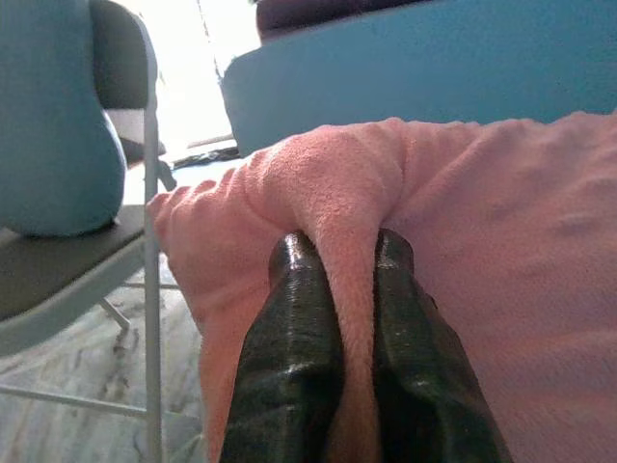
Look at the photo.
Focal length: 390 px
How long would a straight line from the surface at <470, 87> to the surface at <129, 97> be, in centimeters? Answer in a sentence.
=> Taking depth into account, the surface at <470, 87> and the surface at <129, 97> are 51.6 centimeters apart.
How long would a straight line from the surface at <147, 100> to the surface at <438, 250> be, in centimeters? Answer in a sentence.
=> Taking depth into account, the surface at <147, 100> and the surface at <438, 250> are 58.8 centimeters apart.
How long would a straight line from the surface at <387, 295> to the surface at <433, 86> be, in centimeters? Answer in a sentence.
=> Taking depth into account, the surface at <387, 295> and the surface at <433, 86> are 26.8 centimeters apart.
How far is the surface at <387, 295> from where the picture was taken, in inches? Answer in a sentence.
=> From the lens, the surface at <387, 295> is about 2.6 inches away.
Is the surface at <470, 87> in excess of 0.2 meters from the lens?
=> Yep.
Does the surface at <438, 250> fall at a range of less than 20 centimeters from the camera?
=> Yep.
